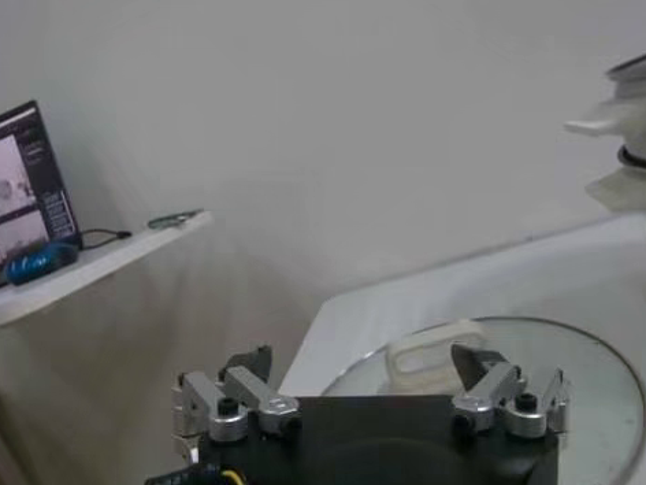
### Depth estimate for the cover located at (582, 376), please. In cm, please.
35.6 centimetres

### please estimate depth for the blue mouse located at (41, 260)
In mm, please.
506 millimetres

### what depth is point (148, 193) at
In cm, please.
80.9 centimetres

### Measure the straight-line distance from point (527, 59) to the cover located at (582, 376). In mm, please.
453 millimetres

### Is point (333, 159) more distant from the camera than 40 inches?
No

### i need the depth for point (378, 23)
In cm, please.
64.8 centimetres

